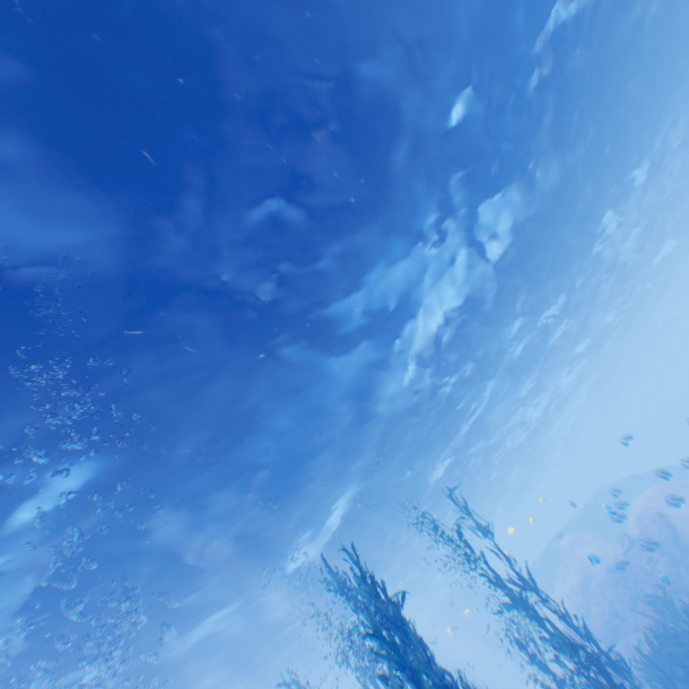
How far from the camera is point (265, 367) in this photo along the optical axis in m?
11.0

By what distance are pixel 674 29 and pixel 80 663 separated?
33.6 meters

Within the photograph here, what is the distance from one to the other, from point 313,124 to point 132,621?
57.0 ft

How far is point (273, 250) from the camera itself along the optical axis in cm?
924

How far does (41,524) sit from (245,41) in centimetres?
1197

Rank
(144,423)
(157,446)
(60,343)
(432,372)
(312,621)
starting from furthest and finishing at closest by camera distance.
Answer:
(312,621) > (432,372) > (157,446) > (144,423) > (60,343)

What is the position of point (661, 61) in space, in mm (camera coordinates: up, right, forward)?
(12276, 13763, 15768)

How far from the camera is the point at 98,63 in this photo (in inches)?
230

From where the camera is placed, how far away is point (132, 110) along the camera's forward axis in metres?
6.36

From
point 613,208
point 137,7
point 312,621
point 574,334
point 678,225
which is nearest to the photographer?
point 137,7

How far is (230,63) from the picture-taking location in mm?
6861

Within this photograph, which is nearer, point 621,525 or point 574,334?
point 574,334

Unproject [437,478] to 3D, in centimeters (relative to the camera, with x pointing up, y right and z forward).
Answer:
(-939, 653, 2515)

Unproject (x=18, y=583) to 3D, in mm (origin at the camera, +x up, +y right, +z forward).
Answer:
(-6336, -8632, 9552)

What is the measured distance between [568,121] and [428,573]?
1619 inches

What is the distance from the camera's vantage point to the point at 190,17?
6223 millimetres

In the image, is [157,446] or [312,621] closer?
[157,446]

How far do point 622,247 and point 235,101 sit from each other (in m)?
27.2

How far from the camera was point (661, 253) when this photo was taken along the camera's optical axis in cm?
3079

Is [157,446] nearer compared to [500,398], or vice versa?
[157,446]

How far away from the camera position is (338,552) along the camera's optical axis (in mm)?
21202

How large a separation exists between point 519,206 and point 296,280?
34.0 ft

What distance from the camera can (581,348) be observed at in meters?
30.5
